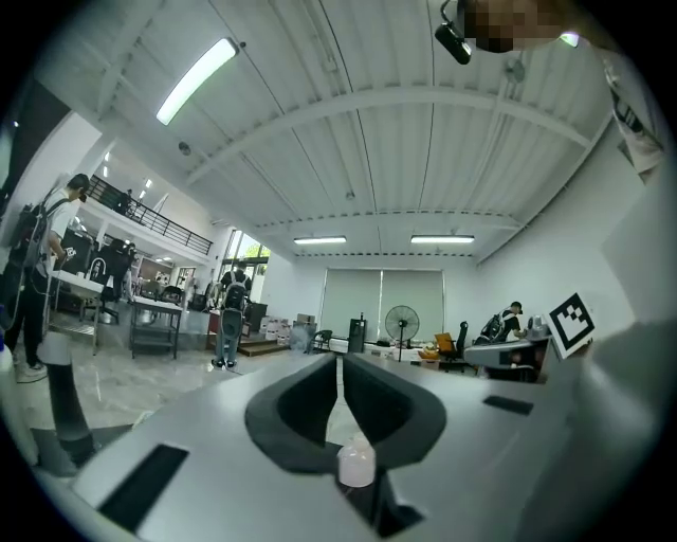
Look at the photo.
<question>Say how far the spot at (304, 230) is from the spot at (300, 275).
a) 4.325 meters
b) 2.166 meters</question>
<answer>b</answer>
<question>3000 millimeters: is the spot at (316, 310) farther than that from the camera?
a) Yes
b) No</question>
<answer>a</answer>
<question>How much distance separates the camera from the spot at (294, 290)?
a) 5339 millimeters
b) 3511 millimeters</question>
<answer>a</answer>
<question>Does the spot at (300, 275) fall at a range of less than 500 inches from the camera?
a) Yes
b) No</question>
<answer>a</answer>
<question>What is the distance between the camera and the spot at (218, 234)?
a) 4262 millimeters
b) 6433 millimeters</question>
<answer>b</answer>
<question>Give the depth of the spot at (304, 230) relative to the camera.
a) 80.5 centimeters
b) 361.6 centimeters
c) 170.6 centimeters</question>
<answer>b</answer>
